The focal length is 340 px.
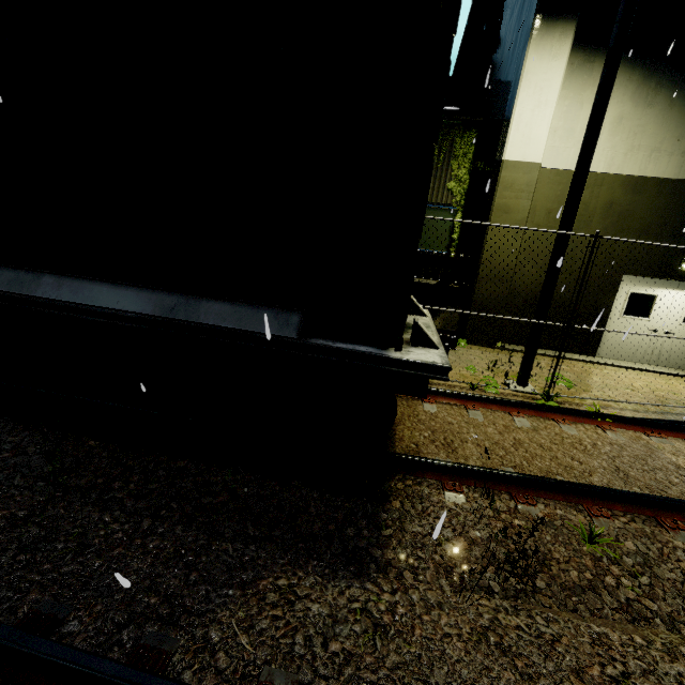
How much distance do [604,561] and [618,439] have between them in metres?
2.87

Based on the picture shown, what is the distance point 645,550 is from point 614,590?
2.22 ft

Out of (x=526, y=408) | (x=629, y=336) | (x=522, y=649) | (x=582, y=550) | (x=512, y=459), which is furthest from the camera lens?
(x=629, y=336)

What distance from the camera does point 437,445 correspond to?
4.38 m

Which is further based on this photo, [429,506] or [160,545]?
[429,506]

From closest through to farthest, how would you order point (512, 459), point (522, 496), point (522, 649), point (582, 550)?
point (522, 649)
point (582, 550)
point (522, 496)
point (512, 459)

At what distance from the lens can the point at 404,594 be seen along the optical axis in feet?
8.35

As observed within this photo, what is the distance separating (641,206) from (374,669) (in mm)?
11986

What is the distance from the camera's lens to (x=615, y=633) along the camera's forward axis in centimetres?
247

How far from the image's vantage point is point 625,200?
30.2 ft

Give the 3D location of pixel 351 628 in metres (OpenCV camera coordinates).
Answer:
(0.06, 1.86, 2.22)

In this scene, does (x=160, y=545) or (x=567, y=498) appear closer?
(x=160, y=545)

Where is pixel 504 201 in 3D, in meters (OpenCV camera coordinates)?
(4.38, -3.80, 9.25)

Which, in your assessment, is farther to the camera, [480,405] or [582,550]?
[480,405]

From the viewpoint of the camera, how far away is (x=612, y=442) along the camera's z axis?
198 inches

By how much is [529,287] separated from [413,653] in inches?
400

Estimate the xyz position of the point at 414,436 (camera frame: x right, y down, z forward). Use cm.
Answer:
(96, 124, 453)

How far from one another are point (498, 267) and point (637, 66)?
5617 mm

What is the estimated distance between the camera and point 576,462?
4.37 m

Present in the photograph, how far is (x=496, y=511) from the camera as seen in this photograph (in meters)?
3.36

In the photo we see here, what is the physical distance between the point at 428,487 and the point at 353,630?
1621 mm

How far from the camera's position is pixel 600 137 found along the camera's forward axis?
894 centimetres

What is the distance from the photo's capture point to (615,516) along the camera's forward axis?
347cm
